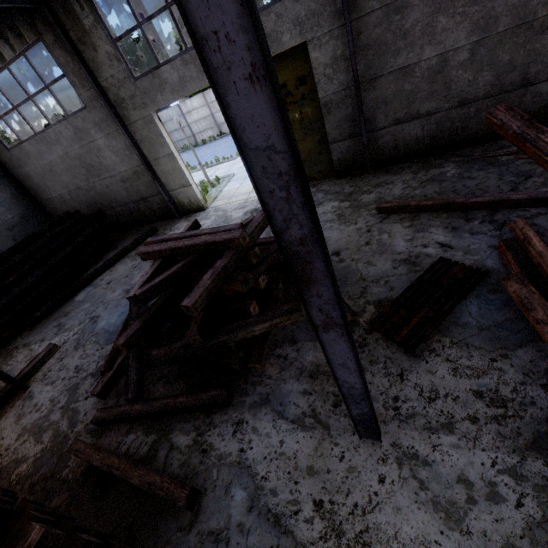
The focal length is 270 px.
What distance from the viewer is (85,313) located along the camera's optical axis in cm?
853

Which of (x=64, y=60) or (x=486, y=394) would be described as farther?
(x=64, y=60)

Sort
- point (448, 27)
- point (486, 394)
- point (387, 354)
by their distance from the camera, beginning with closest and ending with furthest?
point (486, 394) → point (387, 354) → point (448, 27)

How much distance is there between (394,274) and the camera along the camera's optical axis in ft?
17.3

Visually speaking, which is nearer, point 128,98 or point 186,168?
point 128,98

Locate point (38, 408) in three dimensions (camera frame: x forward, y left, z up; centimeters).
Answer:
(598, 513, -293)

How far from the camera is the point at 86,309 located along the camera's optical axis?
8.71 m

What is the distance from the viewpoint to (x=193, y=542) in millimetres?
3232

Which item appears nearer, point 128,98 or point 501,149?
point 501,149

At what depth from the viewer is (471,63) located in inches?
264

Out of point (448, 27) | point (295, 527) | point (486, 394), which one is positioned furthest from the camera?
point (448, 27)

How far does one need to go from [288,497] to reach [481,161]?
857 centimetres

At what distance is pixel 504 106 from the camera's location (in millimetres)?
3662

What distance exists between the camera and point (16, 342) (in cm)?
869

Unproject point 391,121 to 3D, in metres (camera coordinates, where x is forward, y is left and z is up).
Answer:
(7.91, -3.40, 4.41)

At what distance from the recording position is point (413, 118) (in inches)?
305

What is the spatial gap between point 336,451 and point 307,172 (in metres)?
8.62

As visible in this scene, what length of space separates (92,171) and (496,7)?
14061mm

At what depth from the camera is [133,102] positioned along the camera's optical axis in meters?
9.37

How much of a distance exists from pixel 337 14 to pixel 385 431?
8.93 metres

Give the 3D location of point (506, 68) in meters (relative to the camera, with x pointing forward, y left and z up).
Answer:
(6.62, -5.61, 4.95)

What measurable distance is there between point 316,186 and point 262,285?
226 inches

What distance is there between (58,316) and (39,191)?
27.0 feet
